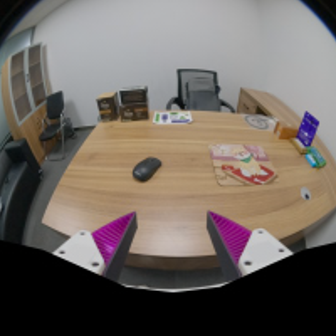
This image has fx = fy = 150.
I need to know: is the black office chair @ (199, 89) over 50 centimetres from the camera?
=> Yes.
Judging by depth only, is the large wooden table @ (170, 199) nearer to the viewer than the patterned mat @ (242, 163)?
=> Yes.
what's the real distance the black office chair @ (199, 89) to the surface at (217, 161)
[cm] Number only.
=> 101
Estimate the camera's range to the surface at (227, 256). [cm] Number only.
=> 8
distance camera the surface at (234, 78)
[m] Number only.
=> 1.50
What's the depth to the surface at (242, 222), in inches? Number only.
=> 13
